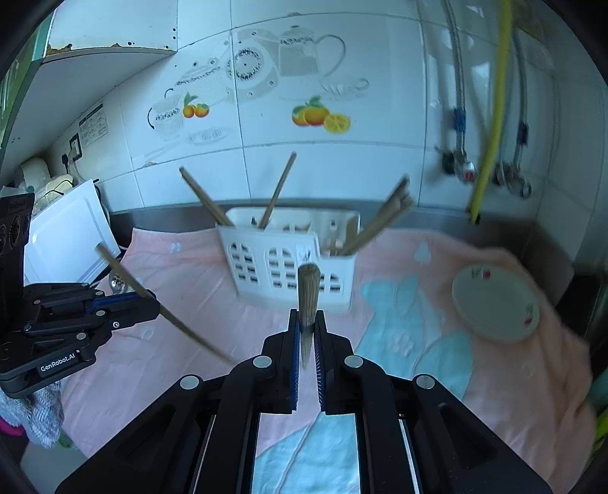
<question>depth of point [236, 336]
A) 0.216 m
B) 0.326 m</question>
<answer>B</answer>
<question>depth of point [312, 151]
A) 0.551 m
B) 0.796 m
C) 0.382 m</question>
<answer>C</answer>
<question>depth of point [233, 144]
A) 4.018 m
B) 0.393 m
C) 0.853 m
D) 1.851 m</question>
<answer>B</answer>
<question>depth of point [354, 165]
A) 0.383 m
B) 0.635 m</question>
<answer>A</answer>
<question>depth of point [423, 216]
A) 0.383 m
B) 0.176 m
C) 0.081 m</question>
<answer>A</answer>
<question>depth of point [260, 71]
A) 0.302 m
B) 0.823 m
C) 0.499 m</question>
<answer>A</answer>
